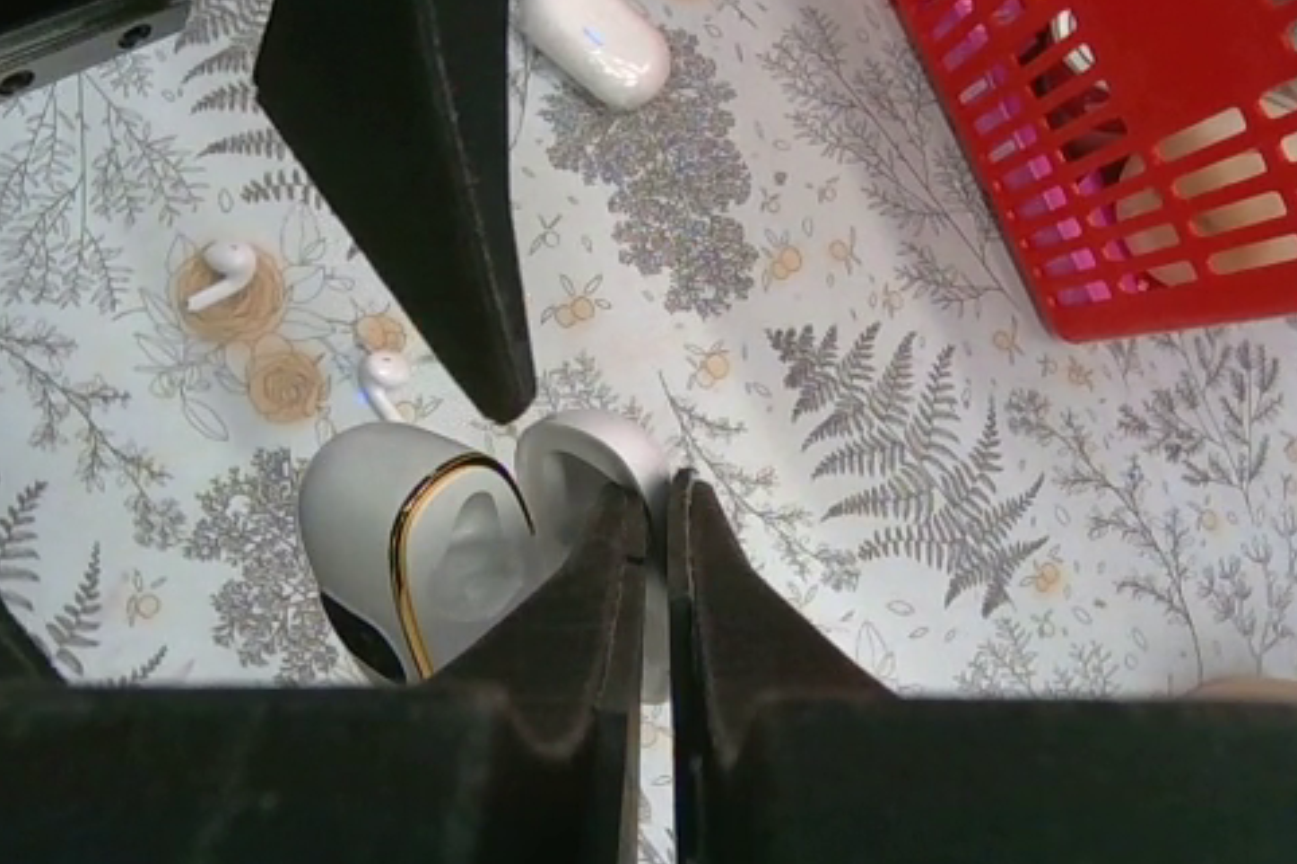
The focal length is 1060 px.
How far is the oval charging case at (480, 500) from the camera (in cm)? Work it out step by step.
True size ~ 4.9 cm
Edge pixels: (322, 588), (626, 421)
Size in pixels = sqrt((626 - 322)**2 + (588 - 421)**2) = 347 px
Distance from the camera = focal length * true size / size in pixels = 1060 * 4.9 / 347 = 15.0 cm
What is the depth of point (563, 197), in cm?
43.9
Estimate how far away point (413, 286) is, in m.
0.183
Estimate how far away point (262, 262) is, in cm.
40.1
